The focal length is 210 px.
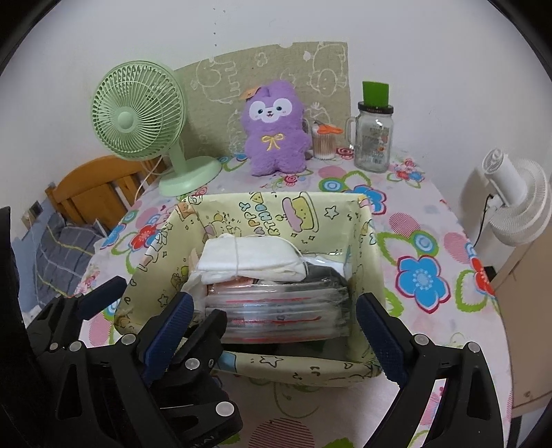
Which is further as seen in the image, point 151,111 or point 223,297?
point 151,111

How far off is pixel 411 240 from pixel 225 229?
25.1 centimetres

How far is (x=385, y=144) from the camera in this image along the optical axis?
0.343 meters

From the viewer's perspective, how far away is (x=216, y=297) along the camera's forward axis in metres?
0.164

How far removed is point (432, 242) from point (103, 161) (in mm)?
933

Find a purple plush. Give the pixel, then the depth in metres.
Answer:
(274, 131), 0.382 metres

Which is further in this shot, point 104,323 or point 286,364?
point 104,323

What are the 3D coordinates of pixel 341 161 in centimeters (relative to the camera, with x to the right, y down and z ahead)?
(15.2, -16.9, 44.1)

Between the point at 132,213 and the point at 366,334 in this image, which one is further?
the point at 132,213

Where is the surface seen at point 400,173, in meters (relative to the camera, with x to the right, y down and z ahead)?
(0.266, -0.132, 0.380)

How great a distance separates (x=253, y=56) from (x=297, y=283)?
497 mm

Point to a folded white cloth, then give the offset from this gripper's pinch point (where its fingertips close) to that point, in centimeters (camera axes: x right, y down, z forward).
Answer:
[248,262], offset (-2.2, -1.5, 4.0)

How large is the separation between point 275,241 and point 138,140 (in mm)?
331

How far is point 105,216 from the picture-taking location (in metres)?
0.745

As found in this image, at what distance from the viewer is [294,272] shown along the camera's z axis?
0.167 metres

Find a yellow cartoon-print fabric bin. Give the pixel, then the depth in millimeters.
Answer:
[304, 374], 91 millimeters

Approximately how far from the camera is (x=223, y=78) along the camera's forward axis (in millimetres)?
402

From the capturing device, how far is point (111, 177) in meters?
0.592

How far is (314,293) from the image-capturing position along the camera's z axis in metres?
0.158

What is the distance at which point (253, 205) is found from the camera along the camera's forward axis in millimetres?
210
